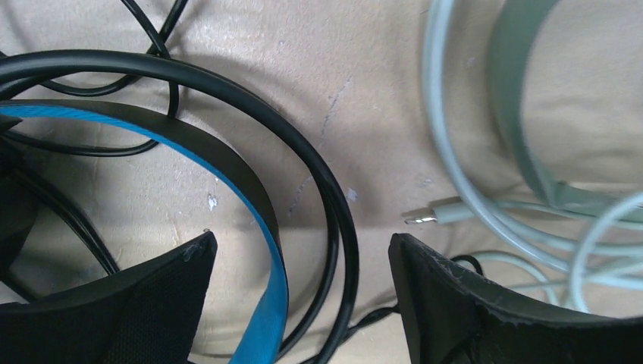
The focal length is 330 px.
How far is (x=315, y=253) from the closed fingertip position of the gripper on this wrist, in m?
0.032

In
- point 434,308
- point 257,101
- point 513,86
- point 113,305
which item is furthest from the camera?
point 513,86

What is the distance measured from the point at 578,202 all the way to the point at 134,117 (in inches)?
8.25

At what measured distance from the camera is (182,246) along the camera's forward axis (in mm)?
121

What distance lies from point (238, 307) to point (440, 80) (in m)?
0.163

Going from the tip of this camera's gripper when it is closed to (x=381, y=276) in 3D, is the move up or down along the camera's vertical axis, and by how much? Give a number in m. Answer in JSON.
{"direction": "down", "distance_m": 0.026}

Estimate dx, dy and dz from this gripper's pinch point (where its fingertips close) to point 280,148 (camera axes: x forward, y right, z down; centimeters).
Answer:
(0.8, -1.4, -4.3)

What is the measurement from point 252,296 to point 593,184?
191 mm

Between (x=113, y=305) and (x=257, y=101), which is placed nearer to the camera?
(x=113, y=305)

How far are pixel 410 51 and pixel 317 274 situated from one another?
123 millimetres

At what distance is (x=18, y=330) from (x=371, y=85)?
13.5cm

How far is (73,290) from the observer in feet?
0.252

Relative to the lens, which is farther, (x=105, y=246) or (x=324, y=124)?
(x=105, y=246)

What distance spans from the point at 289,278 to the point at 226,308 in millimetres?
44

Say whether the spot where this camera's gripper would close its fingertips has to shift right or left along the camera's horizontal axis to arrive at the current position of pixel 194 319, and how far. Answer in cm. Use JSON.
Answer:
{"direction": "left", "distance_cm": 4.2}

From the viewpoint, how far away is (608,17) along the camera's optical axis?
13.6 centimetres

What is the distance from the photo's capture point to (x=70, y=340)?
63mm

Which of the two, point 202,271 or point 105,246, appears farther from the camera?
point 105,246

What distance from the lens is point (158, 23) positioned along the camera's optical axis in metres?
0.136

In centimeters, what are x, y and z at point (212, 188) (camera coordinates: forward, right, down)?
(16.3, -5.7, 0.2)

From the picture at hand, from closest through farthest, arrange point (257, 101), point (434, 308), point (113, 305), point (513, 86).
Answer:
point (113, 305)
point (434, 308)
point (257, 101)
point (513, 86)

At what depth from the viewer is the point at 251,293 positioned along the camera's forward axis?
0.187 metres

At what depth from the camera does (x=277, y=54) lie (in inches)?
5.55

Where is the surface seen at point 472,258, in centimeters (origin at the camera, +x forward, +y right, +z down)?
(17.8, 8.0, 4.0)

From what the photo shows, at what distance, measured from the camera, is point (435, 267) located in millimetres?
103

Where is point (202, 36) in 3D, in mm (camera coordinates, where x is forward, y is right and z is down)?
(138, -53, -63)

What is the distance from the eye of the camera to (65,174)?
16.0 centimetres
